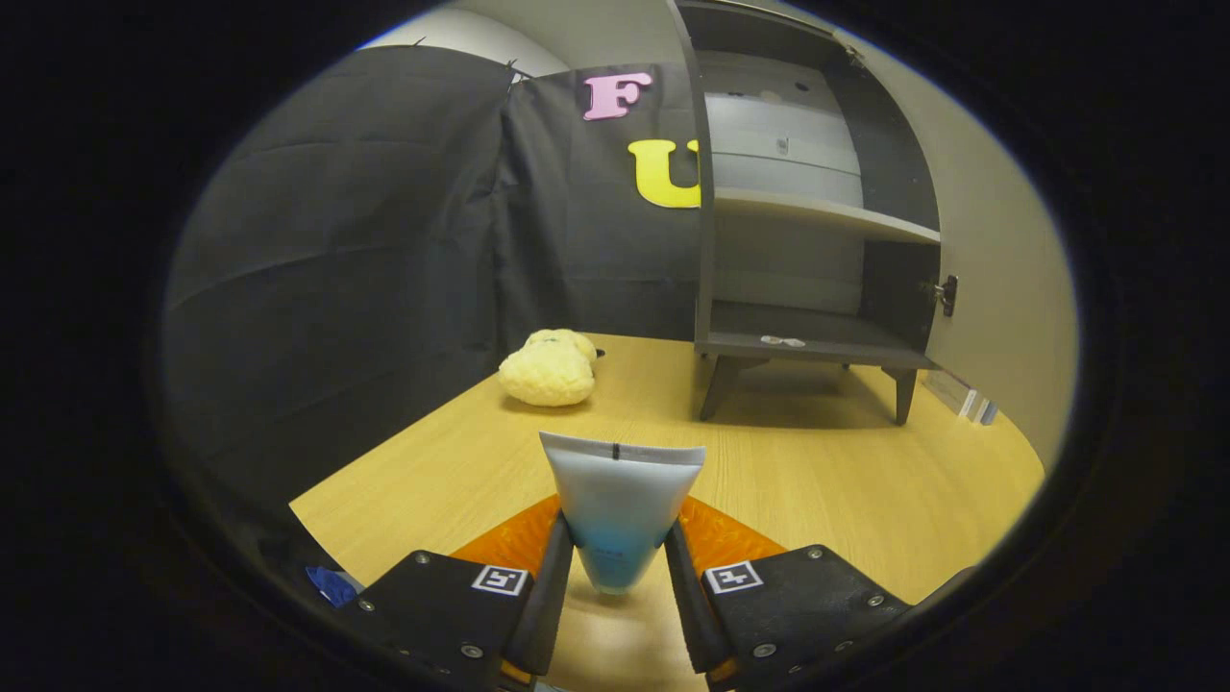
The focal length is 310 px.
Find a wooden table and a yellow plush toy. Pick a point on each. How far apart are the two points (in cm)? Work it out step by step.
Wooden table: pixel (816, 481), depth ≈ 26.1 cm
Yellow plush toy: pixel (549, 371), depth ≈ 41.7 cm
Difference in the image plane ≈ 32.8 cm
Depth difference = 41.7 − 26.1 = 15.6 cm
Distance = √(difference in the image plane² + depth difference²) = √(32.8² + 15.6²) = 36.3 cm
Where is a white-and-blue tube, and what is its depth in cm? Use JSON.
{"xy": [619, 505], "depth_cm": 9.3}
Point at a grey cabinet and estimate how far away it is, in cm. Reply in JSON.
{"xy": [816, 211], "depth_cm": 28.9}
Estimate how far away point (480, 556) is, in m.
0.08
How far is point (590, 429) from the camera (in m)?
0.39
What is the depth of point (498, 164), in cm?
81.7
